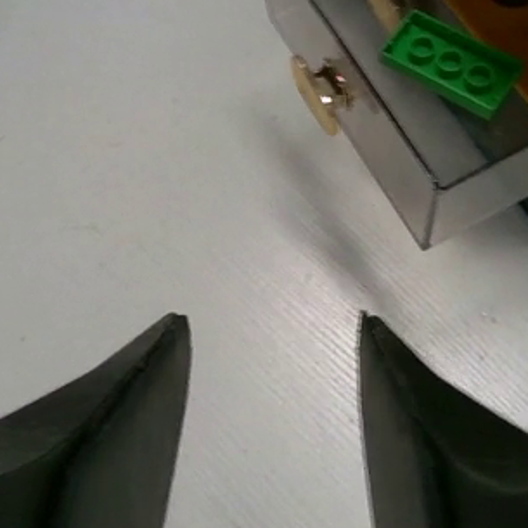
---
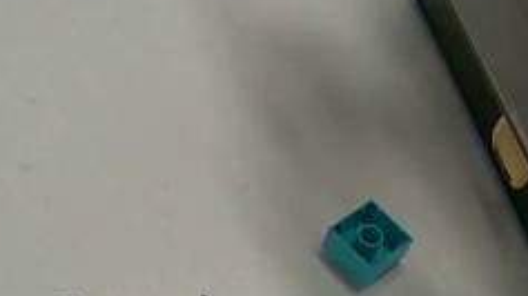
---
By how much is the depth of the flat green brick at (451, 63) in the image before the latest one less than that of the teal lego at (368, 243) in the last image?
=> 12.3 centimetres
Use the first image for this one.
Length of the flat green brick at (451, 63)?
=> 6.7 centimetres
